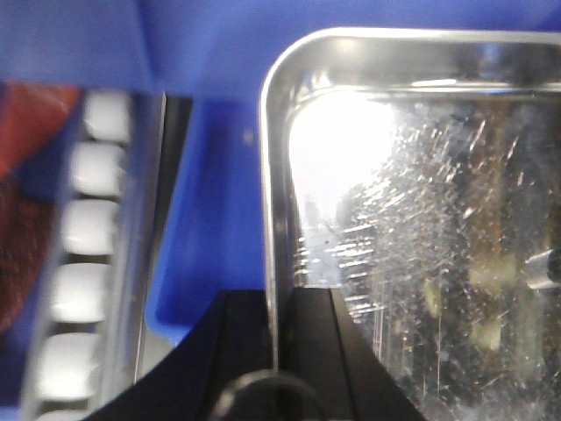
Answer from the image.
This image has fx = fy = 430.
### What's the camera's distance to the silver tray near (421, 220)? Roughly is fine.
~6 inches

### Does the camera see the spot at pixel (220, 143) from a shorter distance than the spot at pixel (479, 96)?
no

### From where the camera stands, is the spot at pixel (550, 265) or the spot at pixel (192, 337) closer?
the spot at pixel (192, 337)

### What's the distance from my viewpoint to the spot at pixel (380, 296)? Roughly is fine.
~6 inches

### How far is the spot at pixel (95, 219) from where the picture was taken? Roughly is fine.
~10 inches

### what is distance of the spot at pixel (209, 235) to the camera
Roughly is fine.
~22 inches

